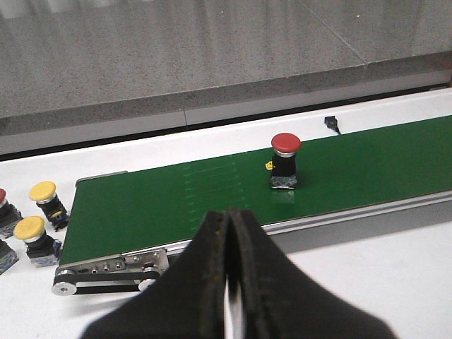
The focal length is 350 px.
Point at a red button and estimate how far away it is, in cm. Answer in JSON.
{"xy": [286, 143], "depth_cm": 44.7}
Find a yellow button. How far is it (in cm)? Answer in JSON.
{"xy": [43, 191], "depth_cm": 51.4}
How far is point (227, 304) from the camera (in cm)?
11.6
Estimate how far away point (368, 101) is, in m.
0.754
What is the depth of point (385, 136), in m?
0.549
